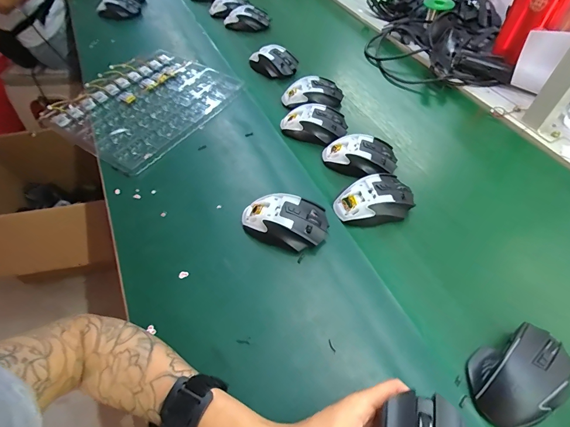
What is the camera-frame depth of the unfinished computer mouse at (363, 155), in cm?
53.7
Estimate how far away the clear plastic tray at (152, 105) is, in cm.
63.8
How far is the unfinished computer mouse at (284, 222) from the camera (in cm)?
44.5
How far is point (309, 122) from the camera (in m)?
0.57
